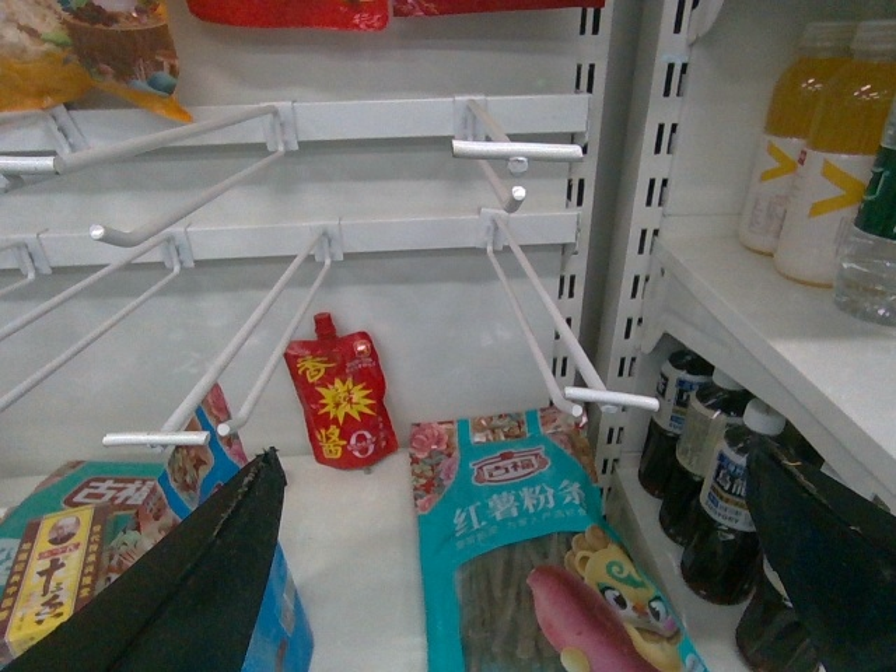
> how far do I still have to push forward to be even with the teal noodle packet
About 0.206 m, forward only.
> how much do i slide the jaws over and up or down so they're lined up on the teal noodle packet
0.047 m to the right and 0.306 m down to line up with the teal noodle packet.
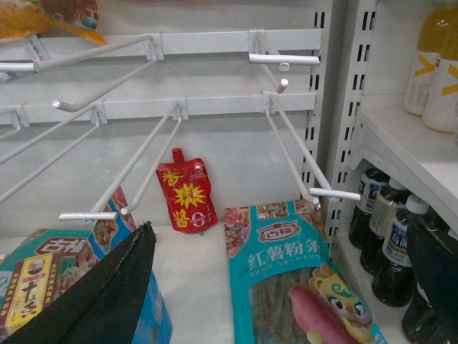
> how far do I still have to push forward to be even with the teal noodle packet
About 0.205 m, forward only.
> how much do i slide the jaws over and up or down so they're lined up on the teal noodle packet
0.049 m to the right and 0.307 m down to line up with the teal noodle packet.
